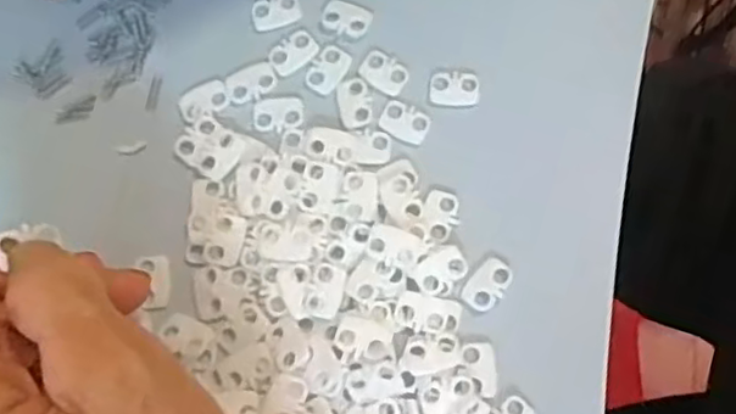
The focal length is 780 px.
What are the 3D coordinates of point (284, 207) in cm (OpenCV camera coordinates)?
(-2.9, 0.0, 27.6)

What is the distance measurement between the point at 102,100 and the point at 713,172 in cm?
37.6

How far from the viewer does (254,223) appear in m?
0.28

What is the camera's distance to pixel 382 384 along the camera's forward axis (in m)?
0.26

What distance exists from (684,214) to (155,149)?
0.36 m

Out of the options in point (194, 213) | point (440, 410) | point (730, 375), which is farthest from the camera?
point (730, 375)

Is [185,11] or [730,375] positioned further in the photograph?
[730,375]

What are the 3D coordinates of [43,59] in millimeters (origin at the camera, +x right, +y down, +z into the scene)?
(-121, -56, 307)

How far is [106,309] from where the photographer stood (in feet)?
0.70

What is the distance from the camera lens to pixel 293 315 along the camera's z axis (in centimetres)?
26.9

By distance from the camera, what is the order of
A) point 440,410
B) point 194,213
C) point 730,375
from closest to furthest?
point 440,410 < point 194,213 < point 730,375

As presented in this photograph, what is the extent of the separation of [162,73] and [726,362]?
0.39m

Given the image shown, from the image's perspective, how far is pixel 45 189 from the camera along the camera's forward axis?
0.29 metres

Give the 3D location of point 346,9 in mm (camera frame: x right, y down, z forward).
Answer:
(-8, -74, 294)

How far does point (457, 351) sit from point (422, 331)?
1.3 cm

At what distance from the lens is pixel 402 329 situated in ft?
0.87

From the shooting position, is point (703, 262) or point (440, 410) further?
point (703, 262)

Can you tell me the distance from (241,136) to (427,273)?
8.4cm

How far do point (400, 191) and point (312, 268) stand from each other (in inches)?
1.58

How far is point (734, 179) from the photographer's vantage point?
0.49 metres

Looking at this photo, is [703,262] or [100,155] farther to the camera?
[703,262]

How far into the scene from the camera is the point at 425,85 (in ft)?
0.93

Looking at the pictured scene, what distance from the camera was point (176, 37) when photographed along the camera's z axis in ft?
0.99
